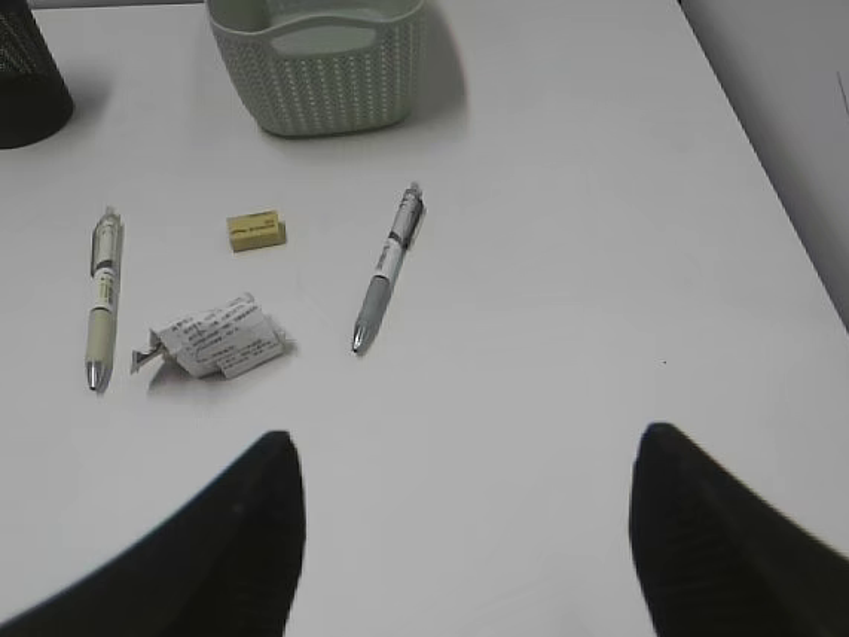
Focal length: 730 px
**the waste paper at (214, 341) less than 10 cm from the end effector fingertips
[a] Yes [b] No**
b

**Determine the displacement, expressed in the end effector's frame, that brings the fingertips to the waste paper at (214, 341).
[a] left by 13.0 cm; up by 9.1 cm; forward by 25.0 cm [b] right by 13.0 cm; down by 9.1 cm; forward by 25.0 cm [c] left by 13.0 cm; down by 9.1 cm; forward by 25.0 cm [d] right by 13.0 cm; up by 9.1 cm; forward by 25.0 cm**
c

